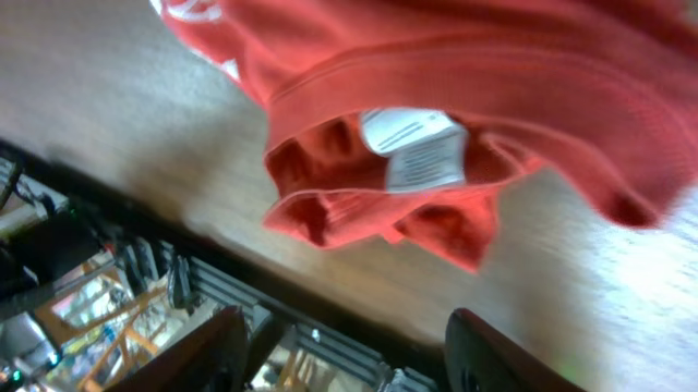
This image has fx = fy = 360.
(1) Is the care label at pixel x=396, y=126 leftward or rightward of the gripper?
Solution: Right
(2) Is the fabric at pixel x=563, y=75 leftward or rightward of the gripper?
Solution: Right
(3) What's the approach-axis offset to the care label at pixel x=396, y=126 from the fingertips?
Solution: 7.2 centimeters
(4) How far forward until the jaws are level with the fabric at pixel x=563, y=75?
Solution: 5.5 centimeters
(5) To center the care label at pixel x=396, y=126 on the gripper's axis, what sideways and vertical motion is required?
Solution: Right: 2.0 centimeters, up: 3.6 centimeters
